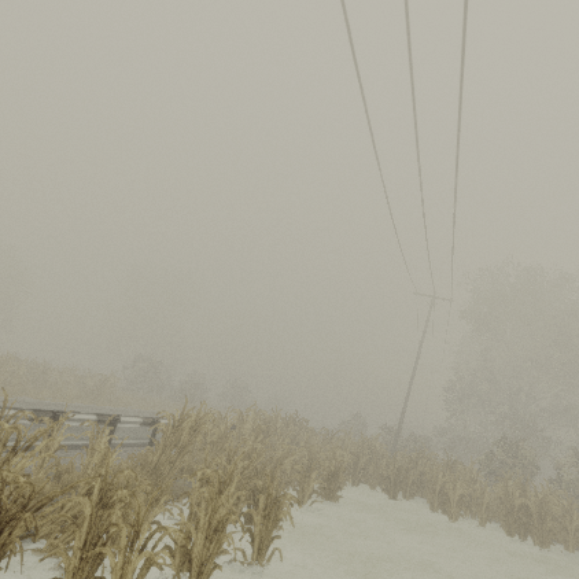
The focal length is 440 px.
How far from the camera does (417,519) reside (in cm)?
1533

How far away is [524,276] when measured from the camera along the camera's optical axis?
33.9 m

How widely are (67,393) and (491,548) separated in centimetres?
2061

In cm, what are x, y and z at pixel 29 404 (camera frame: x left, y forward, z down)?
(933, 1705, 411)

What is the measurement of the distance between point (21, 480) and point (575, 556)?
16.1m

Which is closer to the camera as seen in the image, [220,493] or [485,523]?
[220,493]

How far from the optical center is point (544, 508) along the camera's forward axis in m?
13.6

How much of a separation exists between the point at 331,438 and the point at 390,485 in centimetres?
379

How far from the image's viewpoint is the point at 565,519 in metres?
13.9

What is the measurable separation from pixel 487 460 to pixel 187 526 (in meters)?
19.7

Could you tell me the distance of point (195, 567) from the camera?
19.7 feet

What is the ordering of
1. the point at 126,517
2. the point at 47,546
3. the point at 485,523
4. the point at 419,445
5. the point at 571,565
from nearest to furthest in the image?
the point at 47,546
the point at 126,517
the point at 571,565
the point at 485,523
the point at 419,445

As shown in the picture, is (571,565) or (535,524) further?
(535,524)

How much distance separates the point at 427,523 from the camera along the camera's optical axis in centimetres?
1502

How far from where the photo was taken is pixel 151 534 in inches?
202

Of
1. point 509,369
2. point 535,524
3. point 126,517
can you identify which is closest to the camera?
point 126,517

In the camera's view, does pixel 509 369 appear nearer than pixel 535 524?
No
